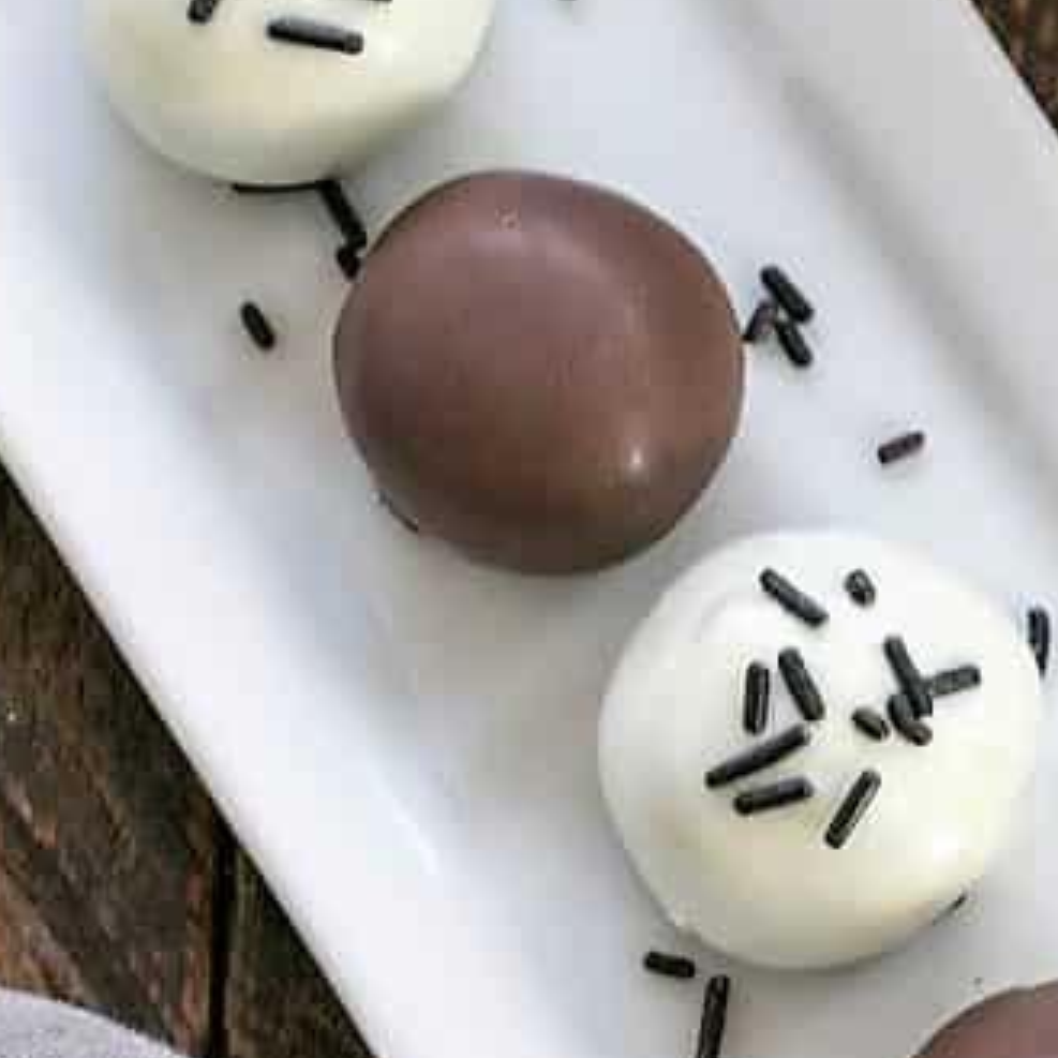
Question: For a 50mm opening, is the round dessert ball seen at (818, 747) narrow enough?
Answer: Yes.

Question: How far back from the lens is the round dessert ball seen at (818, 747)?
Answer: 0.457m.

